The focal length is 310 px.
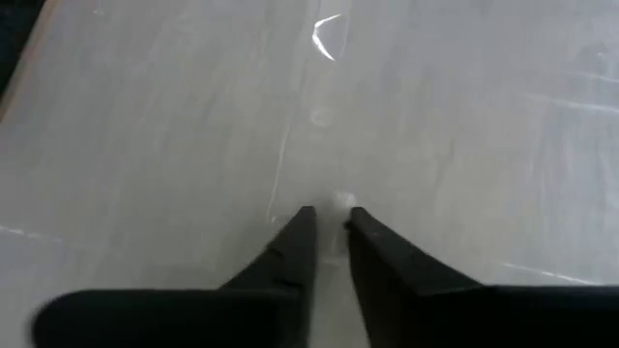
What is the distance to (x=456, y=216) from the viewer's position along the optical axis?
4.22 inches

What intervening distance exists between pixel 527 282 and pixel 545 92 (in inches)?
2.84

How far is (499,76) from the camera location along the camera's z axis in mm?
121

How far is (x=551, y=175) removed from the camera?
11.2 cm

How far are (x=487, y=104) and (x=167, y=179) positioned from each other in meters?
0.117

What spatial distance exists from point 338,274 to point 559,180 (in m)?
0.087

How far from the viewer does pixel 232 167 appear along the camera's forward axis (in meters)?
0.104

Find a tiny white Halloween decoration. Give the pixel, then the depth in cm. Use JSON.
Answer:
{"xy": [340, 201], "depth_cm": 10.3}

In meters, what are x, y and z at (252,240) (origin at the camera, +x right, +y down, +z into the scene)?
(-0.017, 0.021, 0.099)

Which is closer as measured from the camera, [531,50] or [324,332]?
[324,332]

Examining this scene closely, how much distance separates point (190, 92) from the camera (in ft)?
0.362

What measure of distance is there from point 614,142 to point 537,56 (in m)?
0.043

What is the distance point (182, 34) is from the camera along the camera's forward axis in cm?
11.8

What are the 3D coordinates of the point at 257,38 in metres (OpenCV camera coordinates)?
(-0.019, -0.051, 0.119)

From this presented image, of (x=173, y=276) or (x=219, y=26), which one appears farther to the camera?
(x=219, y=26)

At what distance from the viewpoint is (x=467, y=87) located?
0.119 metres

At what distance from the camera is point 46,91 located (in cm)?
10.9

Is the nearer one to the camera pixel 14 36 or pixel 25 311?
pixel 25 311
